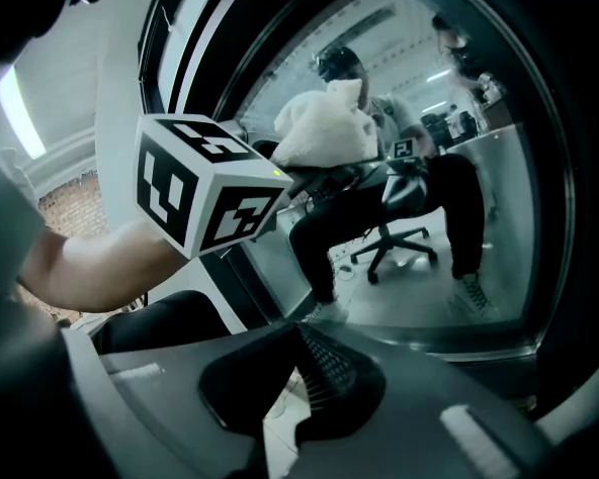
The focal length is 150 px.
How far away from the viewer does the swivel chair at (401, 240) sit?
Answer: 84.0 cm
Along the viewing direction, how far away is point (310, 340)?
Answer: 6.8 cm
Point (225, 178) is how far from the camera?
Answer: 5.9 cm
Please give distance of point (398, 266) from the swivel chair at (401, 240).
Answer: 16.2 cm
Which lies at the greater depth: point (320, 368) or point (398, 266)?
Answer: point (398, 266)
